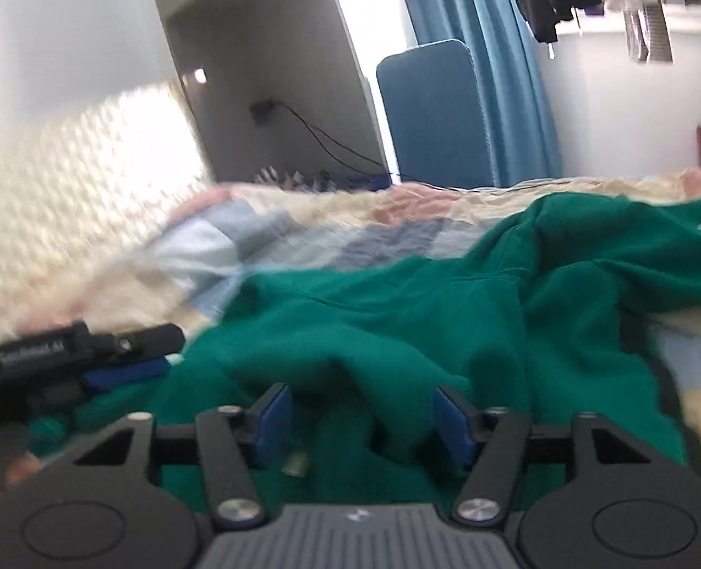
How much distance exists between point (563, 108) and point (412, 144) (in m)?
1.19

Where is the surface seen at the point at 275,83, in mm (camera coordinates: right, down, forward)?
(-309, -831, 1510)

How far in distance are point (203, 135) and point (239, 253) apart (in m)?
0.81

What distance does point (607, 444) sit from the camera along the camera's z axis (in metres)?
0.07

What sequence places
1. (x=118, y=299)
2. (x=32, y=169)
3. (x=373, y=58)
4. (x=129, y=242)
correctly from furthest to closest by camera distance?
(x=373, y=58), (x=129, y=242), (x=32, y=169), (x=118, y=299)

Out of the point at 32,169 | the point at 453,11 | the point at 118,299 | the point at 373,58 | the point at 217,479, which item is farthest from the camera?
the point at 453,11

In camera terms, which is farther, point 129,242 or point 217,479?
point 129,242

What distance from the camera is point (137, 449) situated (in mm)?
68

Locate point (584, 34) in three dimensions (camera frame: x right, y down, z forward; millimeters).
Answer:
(1245, -1372, 1609)

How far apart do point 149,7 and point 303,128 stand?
2.691 feet

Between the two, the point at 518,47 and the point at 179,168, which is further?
the point at 518,47

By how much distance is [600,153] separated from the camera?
6.295ft

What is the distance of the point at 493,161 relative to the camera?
1.29m

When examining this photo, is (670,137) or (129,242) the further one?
(670,137)

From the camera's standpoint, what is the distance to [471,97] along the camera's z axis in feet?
4.03

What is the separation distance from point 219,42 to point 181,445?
1681mm

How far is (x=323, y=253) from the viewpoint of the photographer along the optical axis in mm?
765

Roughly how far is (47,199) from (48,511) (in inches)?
43.26

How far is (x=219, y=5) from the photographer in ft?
3.80

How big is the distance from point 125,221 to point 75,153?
0.845 feet

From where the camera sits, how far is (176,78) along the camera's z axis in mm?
1199

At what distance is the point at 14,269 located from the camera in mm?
740

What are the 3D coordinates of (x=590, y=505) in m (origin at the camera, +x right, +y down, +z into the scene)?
(0.039, 0.035, 0.050)
